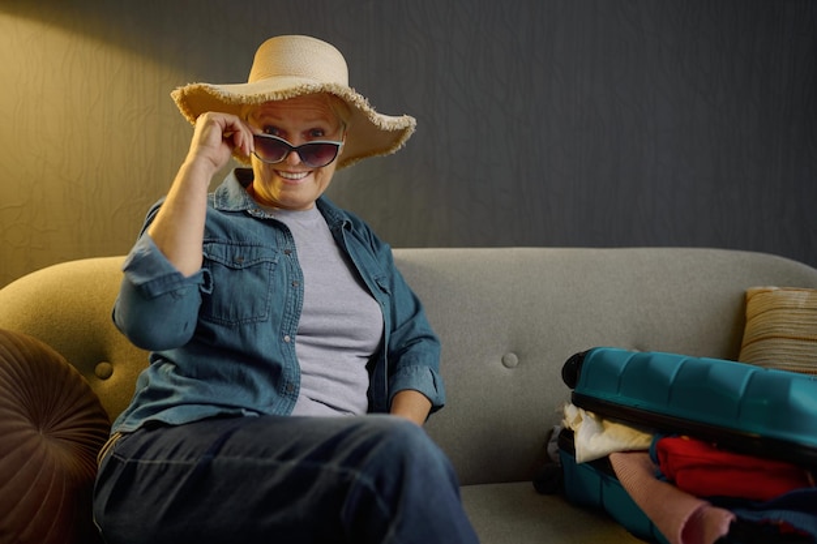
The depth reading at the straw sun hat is 6.3 feet.
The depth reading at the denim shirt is 6.1 feet.
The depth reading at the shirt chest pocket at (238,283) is 6.1 feet.
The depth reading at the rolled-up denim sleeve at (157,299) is 5.5 feet.
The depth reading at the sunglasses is 6.3 feet.
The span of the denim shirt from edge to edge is 1.6 feet.
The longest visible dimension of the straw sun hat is 1.3 feet.
